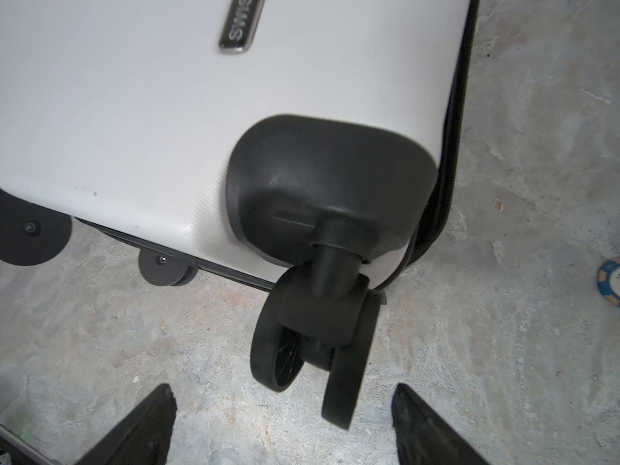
Prompt: How far forward must the end effector still travel before its fingertips come level with the wheel at 20,231 in millimeters? Roughly is fine. Don't use digits.
Response: One hundred twelve millimetres

Prompt: Gripper needs to go left or right to reach the wheel at 20,231?
Response: Left

Prompt: In the gripper's frame, what's the up/down move from the current aim to the wheel at 20,231 in millimeters? Roughly is fine. Don't use digits.
Response: Up sixteen millimetres

